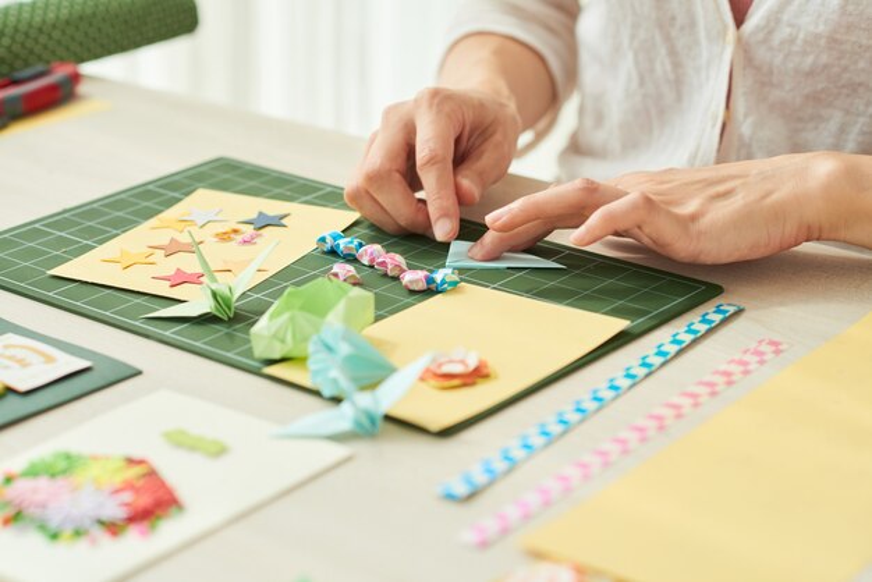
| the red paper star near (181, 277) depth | 1035 millimeters. |
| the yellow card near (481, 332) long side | 181 millimeters. |
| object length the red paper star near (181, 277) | 27 millimeters. |
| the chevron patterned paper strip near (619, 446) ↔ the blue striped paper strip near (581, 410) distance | 34 millimeters. |
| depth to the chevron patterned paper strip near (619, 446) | 873 millimeters. |
